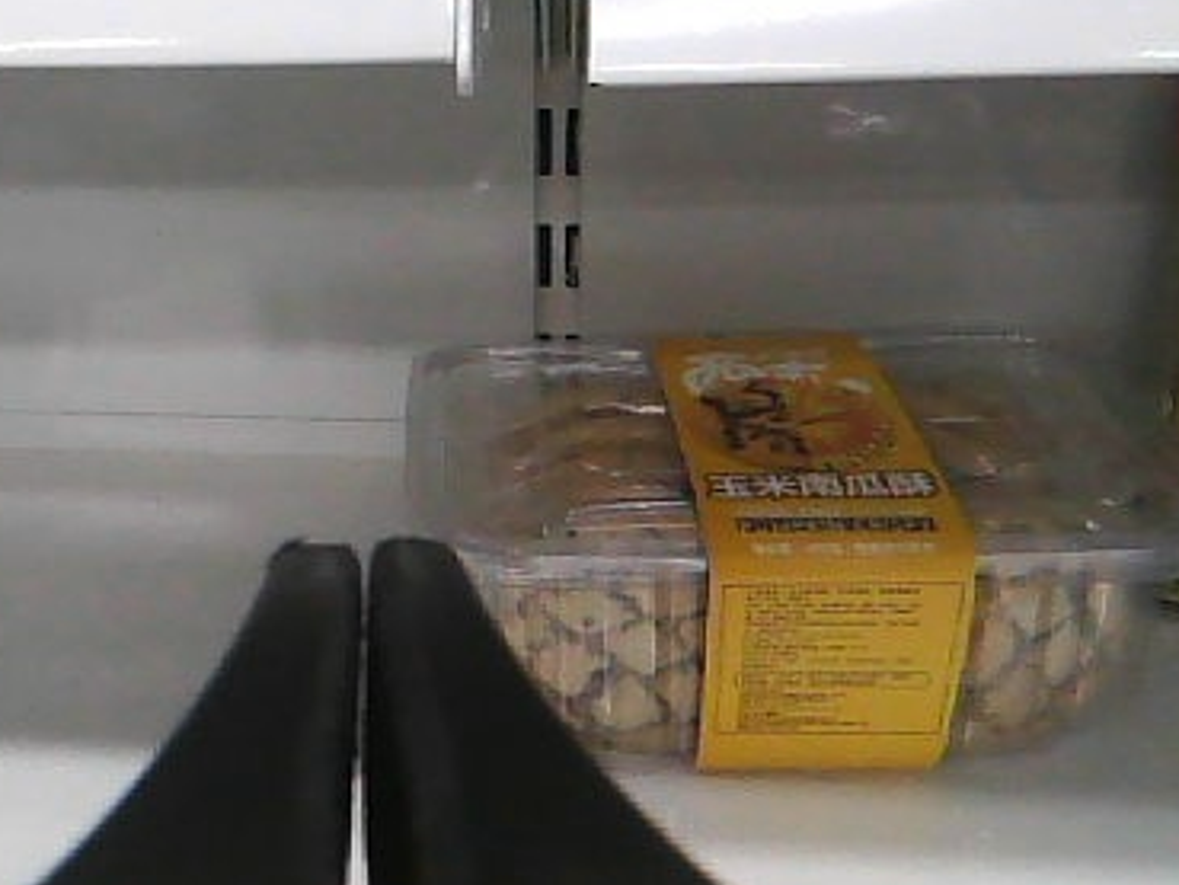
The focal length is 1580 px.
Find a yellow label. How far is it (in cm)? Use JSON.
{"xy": [841, 544], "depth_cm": 43.9}
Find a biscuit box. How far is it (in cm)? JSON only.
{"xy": [541, 458], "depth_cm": 50.6}
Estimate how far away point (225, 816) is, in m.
0.079
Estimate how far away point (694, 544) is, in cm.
44.6
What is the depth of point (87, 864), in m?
0.075
